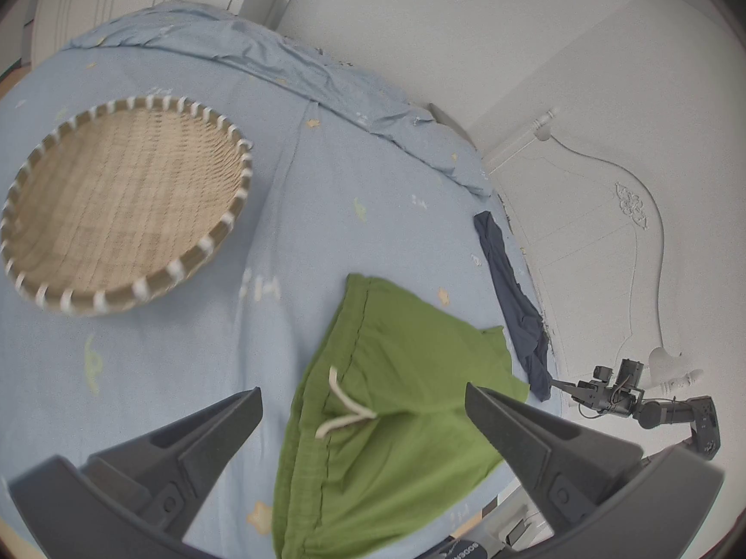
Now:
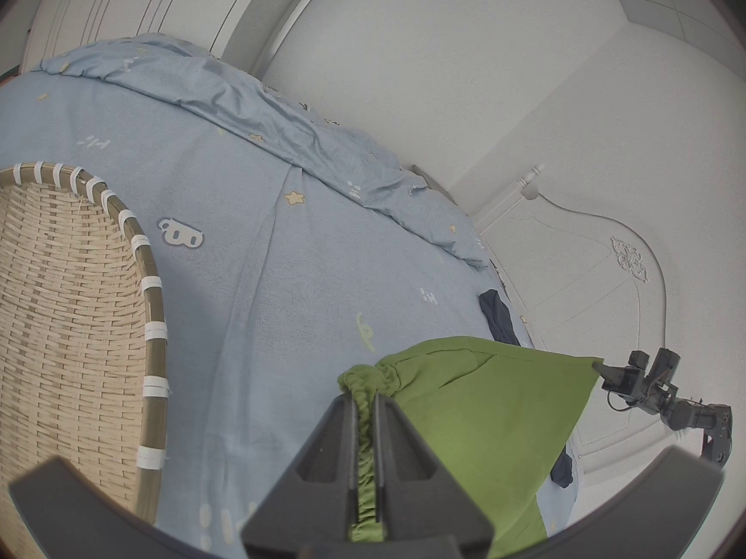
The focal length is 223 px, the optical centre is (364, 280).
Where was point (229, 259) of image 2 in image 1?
[270, 156]
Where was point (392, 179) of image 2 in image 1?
[397, 111]
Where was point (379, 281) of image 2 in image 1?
[375, 182]
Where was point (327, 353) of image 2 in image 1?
[332, 213]
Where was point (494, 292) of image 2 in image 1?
[487, 213]
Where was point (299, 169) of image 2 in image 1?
[316, 103]
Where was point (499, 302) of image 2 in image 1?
[492, 223]
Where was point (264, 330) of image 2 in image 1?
[292, 194]
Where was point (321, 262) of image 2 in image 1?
[332, 164]
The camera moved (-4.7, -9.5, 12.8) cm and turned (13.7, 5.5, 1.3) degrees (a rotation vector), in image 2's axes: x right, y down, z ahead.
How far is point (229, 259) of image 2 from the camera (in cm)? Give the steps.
Same point in image 1: (270, 156)
Lens distortion: too large to triangulate
Estimated depth: about 20.7 cm
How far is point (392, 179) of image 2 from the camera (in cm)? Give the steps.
Same point in image 1: (397, 111)
Lens distortion: too large to triangulate
Estimated depth: about 56.8 cm
